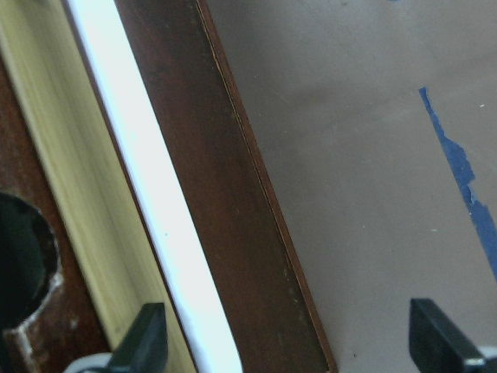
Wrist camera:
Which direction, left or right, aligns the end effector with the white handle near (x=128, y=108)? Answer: Confirmed: left.
